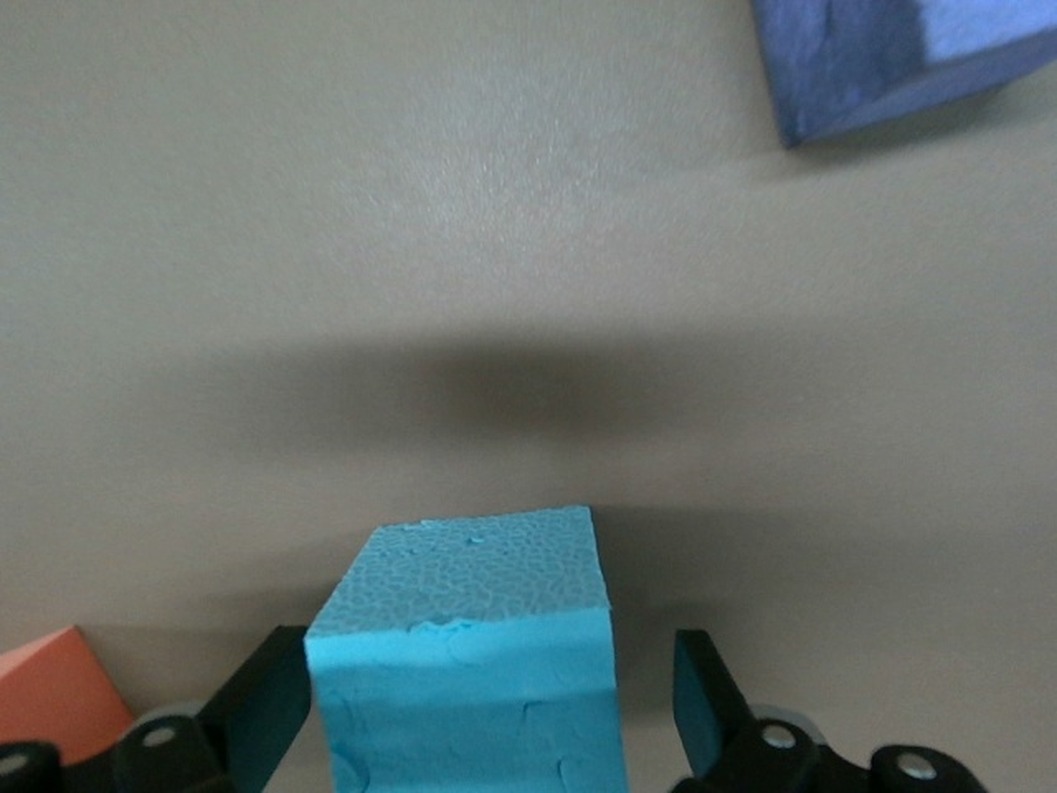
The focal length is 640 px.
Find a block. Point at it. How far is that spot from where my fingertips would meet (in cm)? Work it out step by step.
Where the fingertips would meet: pixel (493, 645), depth ≈ 16.4 cm
Block: pixel (459, 645), depth ≈ 11.8 cm
Ahead = object depth − fingertip depth = 11.8 − 16.4 = -4.6 cm
Right of the fingertips ≈ -0.3 cm
Down from the fingertips ≈ -1.8 cm
Total distance = √(ahead² + right² + down²) = √((-4.6)² + (-0.3)² + (-1.8)²) = 4.9 cm
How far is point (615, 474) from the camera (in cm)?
17.3
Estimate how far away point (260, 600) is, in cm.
17.9
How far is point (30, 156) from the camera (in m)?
0.157
